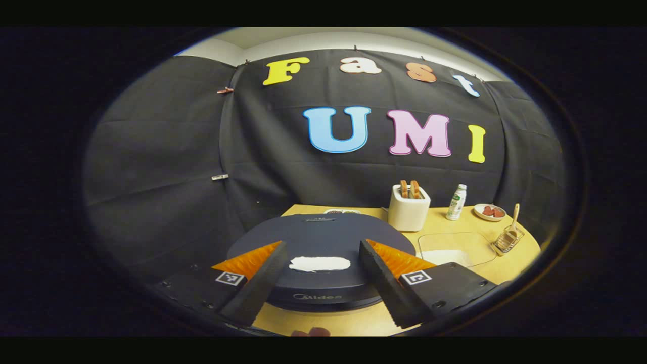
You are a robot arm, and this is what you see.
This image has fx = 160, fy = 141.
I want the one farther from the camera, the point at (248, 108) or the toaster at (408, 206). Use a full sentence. Of the point at (248, 108) and the toaster at (408, 206), the one with the larger depth is the point at (248, 108).
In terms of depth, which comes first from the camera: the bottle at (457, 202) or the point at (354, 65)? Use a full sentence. Comparing the bottle at (457, 202) and the point at (354, 65), the smaller distance from the camera belongs to the bottle at (457, 202).
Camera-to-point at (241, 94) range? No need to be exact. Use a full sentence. Measured from the camera, the point at (241, 94) is 72 cm away.
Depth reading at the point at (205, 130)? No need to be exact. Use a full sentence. Judging by eye, the point at (205, 130) is 68 cm from the camera.
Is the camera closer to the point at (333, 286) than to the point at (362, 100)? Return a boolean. True
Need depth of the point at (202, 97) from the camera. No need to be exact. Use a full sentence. The distance between the lens and the point at (202, 97) is 58 cm.
